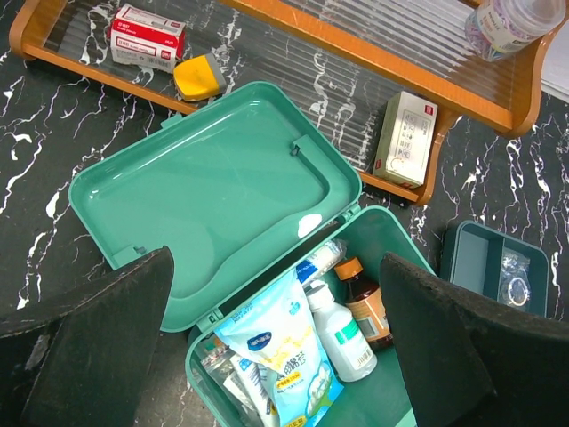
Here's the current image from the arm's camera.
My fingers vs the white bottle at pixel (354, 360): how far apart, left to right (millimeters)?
Maybe 79 mm to the right.
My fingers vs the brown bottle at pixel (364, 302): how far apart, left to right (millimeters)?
Maybe 94 mm to the right.
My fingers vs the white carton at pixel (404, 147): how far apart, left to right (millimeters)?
Maybe 156 mm to the right.
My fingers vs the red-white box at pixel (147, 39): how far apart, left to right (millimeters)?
Maybe 142 mm to the left.
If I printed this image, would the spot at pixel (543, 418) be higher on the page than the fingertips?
No.
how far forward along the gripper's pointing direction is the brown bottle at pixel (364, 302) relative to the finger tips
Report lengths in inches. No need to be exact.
Around 3 in forward.
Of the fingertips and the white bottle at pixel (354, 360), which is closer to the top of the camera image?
The fingertips are nearer the top of the camera image than the white bottle at pixel (354, 360).
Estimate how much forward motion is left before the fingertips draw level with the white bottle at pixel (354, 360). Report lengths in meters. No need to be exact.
0.03 m or so.
